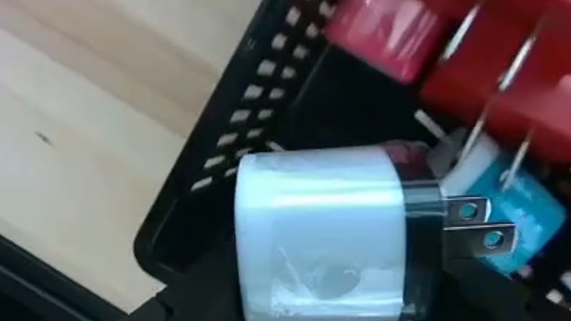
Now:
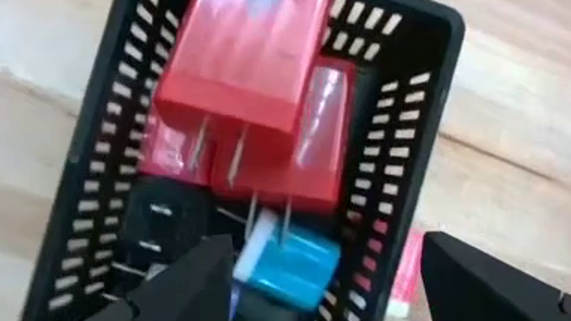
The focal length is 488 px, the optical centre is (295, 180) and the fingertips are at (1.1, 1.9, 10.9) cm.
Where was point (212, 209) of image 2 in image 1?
[409, 115]
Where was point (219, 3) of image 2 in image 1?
out of view
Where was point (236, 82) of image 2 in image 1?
out of view
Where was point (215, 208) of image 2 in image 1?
[414, 111]
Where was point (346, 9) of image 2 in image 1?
out of view
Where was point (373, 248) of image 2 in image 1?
out of view
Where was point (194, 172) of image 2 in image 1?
[403, 61]
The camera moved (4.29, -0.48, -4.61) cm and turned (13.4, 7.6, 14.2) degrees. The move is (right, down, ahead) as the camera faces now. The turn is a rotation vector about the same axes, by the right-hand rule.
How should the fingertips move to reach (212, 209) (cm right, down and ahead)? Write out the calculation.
Same point in image 1: (409, 115)
Lens distortion: small
Corrected for the turn = (409, 115) rotated by (-13.4, -7.6, -14.2) degrees = (337, 211)
Disparity in x = 337 - 212 = 125 px
Pixels from centre = 337 - 295 = 42 px
Depth = (focal length × move right - pixels from centre × move ahead) / disparity = (488 × 4.29 - 42 × (-4.61)) / 125 = (2093.52 - (-193.62)) / 125 = 2287.14 / 125 = 18.3 cm
Right of the camera = (x - centre x) × depth / focal length = (212 - 295) × 18.3 / 488 = -3.1 cm
Down from the camera = (y - centre y) × depth / focal length = (209 - 180) × 18.3 / 488 = 1.1 cm
Offset = (right, down, depth) - fingertips = (-3.1, 1.1, 18.3) - (1.1, 1.9, 10.9) = (-4.2, -0.8, 7.4) cm
Between the fingers? no
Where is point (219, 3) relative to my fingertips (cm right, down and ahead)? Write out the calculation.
Same point in image 1: out of view, so can't triangulate
Estimated depth ≈ 15.5 cm
Right of the camera = (x - centre x) × depth / focal length = (219 - 295) × 15.5 / 488 = -2.4 cm
Down from the camera = (y - centre y) × depth / focal length = (3 - 180) × 15.5 / 488 = -5.6 cm
Offset = (right, down, depth) - fingertips = (-2.4, -5.6, 15.5) - (1.1, 1.9, 10.9) = (-3.5, -7.5, 4.6) cm
Between the fingers? no
